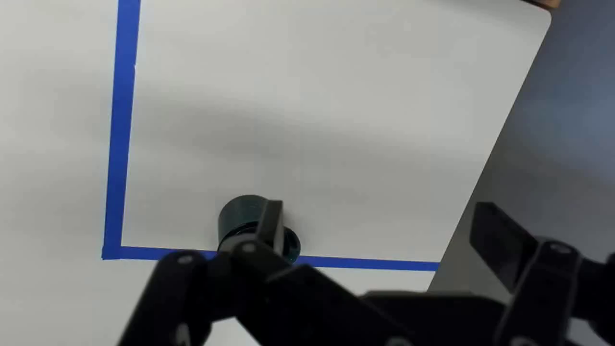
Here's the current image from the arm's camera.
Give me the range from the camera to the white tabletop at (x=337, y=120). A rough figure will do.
548 mm
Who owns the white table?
Can't tell from the photo.
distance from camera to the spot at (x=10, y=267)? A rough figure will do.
516 mm
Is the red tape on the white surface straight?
The tape is blue, not red; it's straight.
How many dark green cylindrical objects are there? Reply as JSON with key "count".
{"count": 1}
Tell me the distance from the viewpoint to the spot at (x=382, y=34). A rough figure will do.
507 mm
